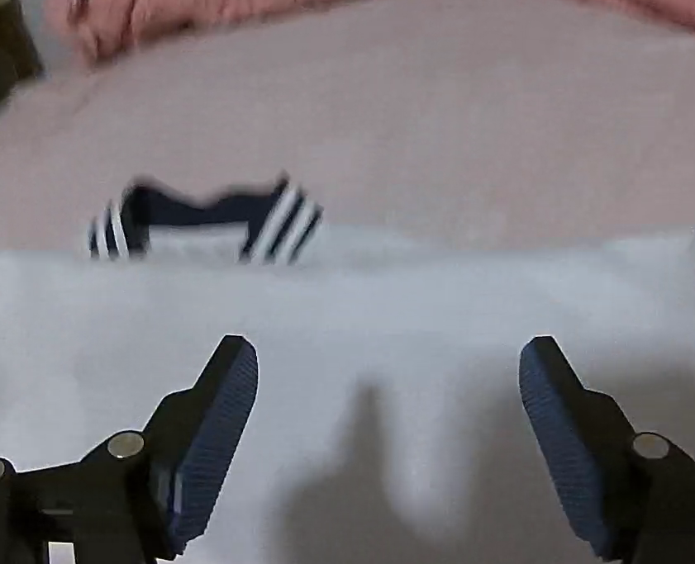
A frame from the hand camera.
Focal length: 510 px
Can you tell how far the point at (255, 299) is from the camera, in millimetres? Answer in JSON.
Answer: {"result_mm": 246}
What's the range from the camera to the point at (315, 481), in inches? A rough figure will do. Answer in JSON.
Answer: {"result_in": 7}
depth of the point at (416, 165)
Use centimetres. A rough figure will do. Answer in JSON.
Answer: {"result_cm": 35}
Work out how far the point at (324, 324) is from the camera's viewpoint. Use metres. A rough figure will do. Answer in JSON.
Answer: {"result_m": 0.23}
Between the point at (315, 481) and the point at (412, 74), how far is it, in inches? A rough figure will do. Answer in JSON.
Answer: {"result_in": 16}
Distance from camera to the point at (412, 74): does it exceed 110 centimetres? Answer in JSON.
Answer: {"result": false}
